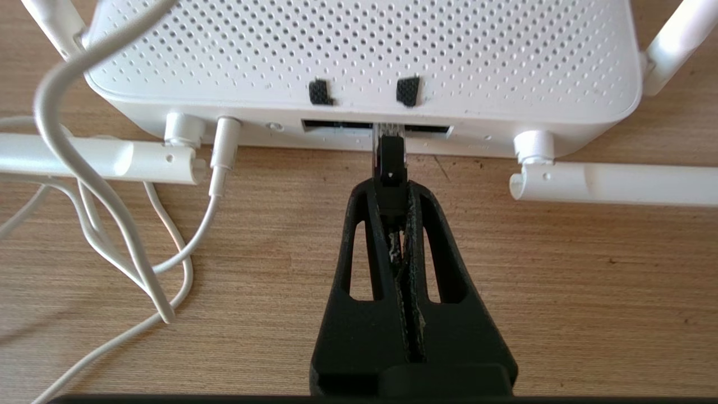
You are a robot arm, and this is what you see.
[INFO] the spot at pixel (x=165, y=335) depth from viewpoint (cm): 15.2
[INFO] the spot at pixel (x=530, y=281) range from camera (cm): 15.8
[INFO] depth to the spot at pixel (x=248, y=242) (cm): 16.3
